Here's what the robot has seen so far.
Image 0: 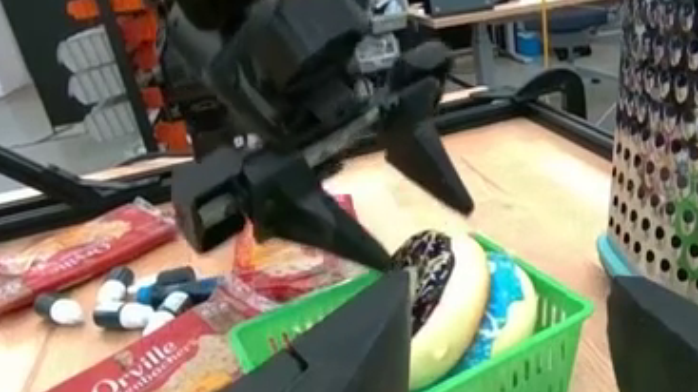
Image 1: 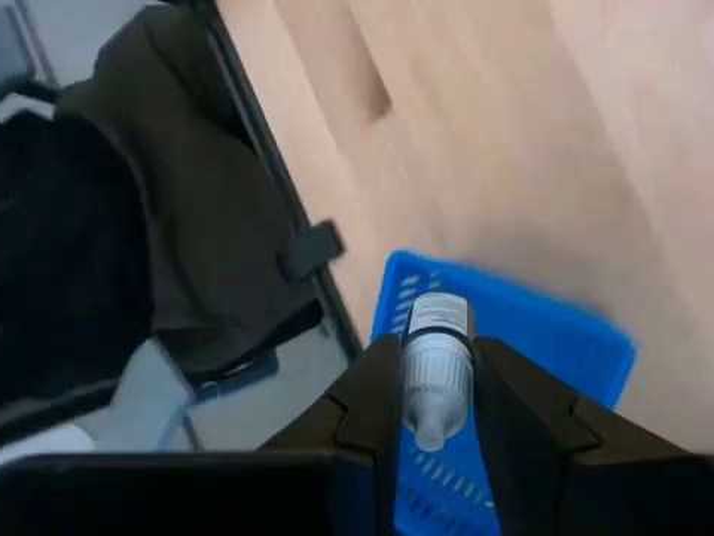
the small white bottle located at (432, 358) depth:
9.8 cm.
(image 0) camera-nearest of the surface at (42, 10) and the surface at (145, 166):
The surface at (145, 166).
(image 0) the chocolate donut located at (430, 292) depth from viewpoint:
27.8 cm.
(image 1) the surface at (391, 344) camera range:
9.8 cm.
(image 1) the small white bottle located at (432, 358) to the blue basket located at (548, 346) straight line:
13.2 cm.
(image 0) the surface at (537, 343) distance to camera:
26.7 cm.
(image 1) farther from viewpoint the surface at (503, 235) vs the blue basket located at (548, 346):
The surface at (503, 235).
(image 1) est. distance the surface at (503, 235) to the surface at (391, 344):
17.9 cm.
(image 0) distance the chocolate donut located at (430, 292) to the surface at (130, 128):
262.0 cm.
